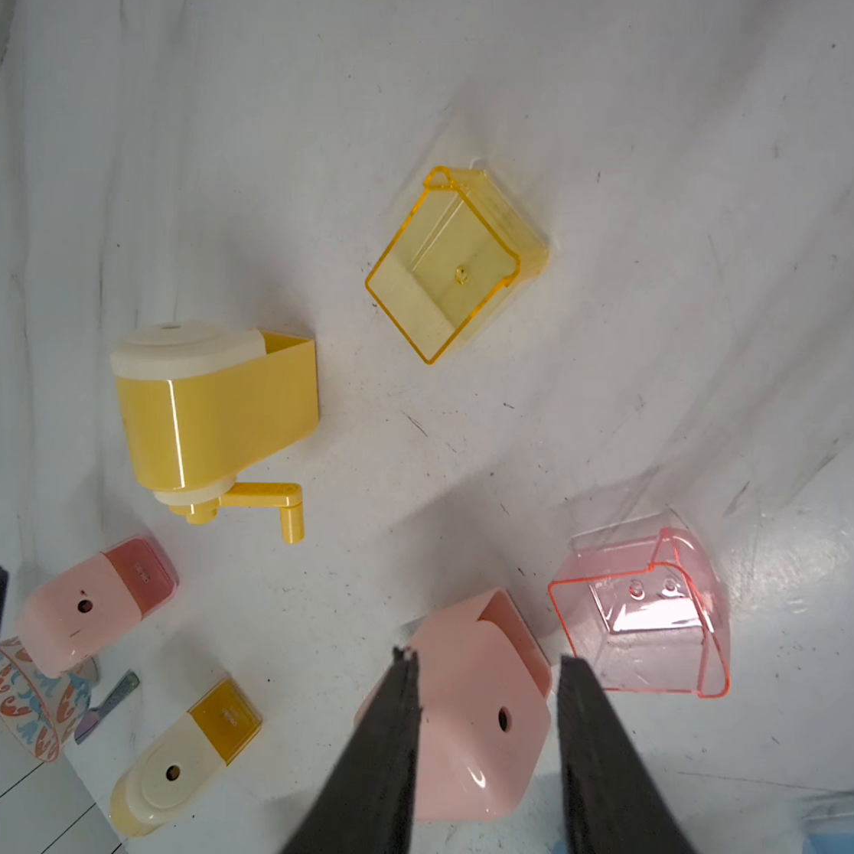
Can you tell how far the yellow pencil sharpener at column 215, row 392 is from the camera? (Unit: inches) 8.9 in
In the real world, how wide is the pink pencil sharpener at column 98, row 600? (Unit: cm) 5.5 cm
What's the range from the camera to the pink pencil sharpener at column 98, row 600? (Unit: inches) 13.9 in
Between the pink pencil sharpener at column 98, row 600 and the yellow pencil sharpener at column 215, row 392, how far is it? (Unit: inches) 9.3 in
